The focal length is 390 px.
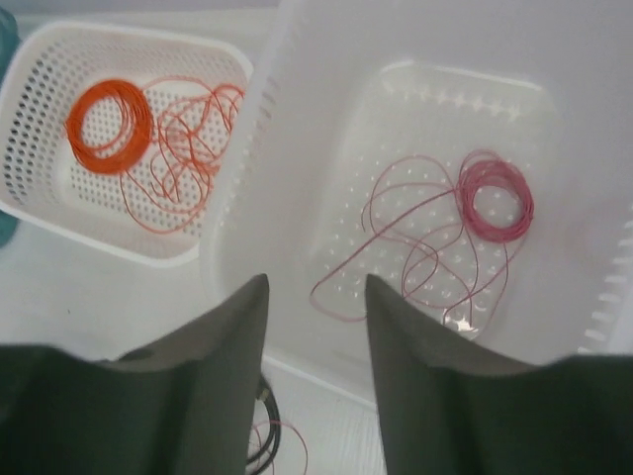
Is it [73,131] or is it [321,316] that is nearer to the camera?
[321,316]

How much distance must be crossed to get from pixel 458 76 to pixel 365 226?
18.2cm

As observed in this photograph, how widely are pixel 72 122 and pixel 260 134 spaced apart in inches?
14.76

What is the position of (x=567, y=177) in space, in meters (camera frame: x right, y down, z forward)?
(0.227, -0.059, 0.348)

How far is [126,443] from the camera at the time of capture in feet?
0.163

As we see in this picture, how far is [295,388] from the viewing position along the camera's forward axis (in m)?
0.419

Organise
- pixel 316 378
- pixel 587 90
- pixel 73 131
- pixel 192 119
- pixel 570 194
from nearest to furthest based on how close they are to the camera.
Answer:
pixel 316 378
pixel 587 90
pixel 570 194
pixel 192 119
pixel 73 131

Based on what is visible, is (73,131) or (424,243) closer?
(424,243)

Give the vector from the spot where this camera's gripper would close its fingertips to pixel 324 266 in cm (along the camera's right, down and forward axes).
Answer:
(0.9, 0.9, 27.2)

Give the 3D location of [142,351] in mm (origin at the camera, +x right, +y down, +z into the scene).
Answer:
(-35, 22, 78)

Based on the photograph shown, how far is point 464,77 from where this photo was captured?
1.294ft

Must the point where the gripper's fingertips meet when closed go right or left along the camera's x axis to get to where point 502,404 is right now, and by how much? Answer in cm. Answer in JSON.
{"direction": "right", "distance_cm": 2.4}

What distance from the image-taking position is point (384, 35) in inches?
14.67

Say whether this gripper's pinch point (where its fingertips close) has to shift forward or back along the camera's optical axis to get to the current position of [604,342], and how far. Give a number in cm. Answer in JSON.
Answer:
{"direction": "forward", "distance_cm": 7.3}

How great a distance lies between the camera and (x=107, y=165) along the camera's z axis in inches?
20.13

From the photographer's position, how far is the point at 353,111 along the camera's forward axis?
1.386ft

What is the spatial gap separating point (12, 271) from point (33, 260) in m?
0.042

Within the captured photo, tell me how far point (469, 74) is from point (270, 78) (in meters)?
0.216

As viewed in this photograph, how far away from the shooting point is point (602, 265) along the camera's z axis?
0.351 metres

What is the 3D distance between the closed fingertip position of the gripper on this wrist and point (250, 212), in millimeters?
188

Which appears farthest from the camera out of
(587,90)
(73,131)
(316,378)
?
(73,131)

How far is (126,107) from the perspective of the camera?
516 mm

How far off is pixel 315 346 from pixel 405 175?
203 mm

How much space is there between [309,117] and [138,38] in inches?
8.99

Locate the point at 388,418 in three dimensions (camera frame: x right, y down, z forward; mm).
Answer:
(19, 48, 105)

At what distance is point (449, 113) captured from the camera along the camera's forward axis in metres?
0.399

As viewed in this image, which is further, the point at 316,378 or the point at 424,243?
the point at 424,243
